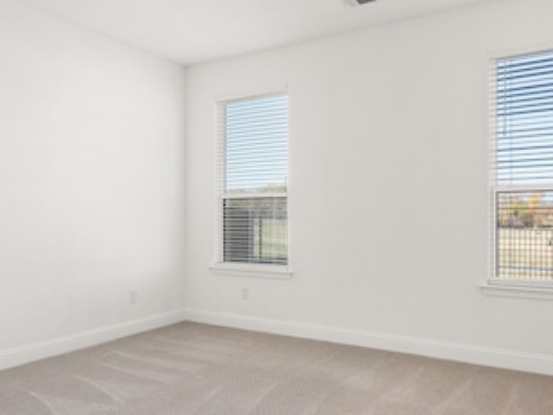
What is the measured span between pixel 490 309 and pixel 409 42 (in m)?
2.23

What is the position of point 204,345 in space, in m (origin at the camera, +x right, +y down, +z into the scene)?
(-0.64, 1.21, 4.54)

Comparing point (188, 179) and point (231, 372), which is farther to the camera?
point (188, 179)

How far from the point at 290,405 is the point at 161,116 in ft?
11.0

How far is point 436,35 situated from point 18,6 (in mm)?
3264

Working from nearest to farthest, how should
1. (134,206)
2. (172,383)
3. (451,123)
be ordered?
(172,383)
(451,123)
(134,206)

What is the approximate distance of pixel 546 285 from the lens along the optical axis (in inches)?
153

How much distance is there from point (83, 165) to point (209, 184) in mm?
1419

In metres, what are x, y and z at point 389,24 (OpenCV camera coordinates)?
(0.94, -1.52, 4.55)

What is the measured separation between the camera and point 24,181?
4028mm

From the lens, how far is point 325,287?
4810 millimetres

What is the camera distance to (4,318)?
151 inches

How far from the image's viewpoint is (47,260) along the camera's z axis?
4186mm

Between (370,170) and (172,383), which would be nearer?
(172,383)

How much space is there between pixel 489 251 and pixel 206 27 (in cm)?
296

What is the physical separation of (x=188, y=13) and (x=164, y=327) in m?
2.96

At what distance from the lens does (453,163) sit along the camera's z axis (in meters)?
4.25

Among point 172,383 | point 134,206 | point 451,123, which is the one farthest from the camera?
point 134,206

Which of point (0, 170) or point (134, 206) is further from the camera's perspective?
point (134, 206)

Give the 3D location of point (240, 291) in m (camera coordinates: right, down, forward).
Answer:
(-0.38, 0.85, 5.29)

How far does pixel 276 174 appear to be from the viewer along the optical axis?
5217mm

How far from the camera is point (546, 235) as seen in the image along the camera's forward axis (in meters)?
3.95

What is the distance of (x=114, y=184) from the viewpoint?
4.85 meters
